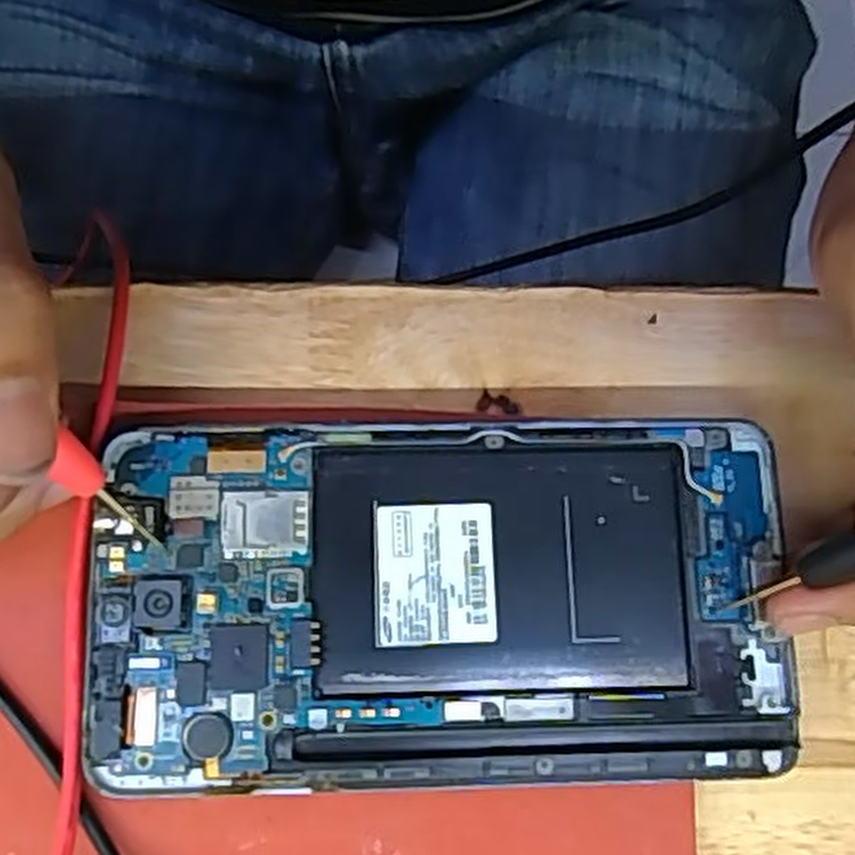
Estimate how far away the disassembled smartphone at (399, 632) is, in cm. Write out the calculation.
Edges: (84, 673), (796, 659)
True span parallel to the image plane ≈ 15.3 cm
Apparent span = √((796 - 84)² + (673 - 659)²) = 712 px
Focal length ≈ 950 px
Depth = focal length × true span / apparent span = 950 × 15.3 / 712 = 20.4 cm
